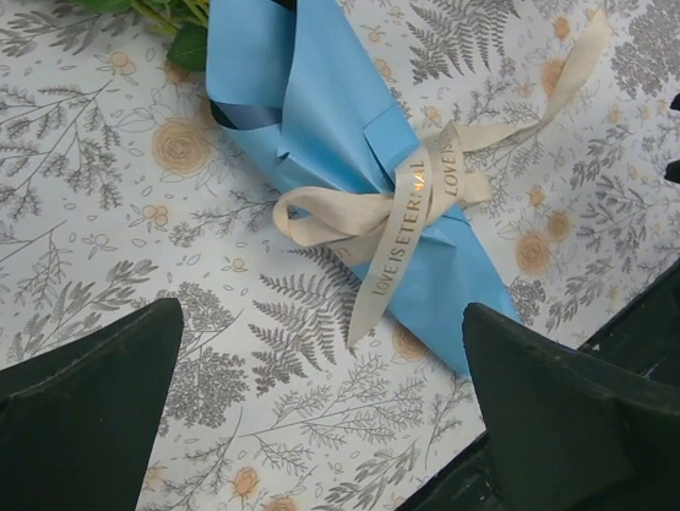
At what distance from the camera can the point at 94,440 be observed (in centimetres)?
9.3

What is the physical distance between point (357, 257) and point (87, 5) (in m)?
0.229

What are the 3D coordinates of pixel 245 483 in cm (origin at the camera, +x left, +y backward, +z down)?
(7.0, -35.2, 16.8)

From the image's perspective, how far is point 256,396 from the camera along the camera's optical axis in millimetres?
356

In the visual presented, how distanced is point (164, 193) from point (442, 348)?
0.797ft

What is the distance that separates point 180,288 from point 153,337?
22.2cm

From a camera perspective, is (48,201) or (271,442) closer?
(48,201)

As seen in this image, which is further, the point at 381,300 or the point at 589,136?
the point at 589,136

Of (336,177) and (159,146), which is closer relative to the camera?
(336,177)

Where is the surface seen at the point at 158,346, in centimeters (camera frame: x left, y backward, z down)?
(4.9, -12.9, 2.5)

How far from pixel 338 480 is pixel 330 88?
0.293 metres

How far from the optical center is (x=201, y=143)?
1.129 ft

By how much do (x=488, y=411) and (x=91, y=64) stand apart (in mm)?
330

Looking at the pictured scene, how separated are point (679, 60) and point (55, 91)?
623 millimetres

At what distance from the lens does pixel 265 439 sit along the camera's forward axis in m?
0.357

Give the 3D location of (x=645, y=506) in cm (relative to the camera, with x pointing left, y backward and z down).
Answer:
(-4.3, -6.9, 3.6)

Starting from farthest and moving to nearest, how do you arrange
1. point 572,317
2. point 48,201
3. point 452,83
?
point 572,317 → point 452,83 → point 48,201

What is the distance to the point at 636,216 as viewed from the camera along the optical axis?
511 mm

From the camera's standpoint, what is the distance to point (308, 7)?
0.301m

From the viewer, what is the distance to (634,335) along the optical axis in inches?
19.90

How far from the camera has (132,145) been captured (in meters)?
0.327

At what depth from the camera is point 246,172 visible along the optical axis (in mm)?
356

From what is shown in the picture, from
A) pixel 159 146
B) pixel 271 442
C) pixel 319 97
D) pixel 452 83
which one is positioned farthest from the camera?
pixel 452 83
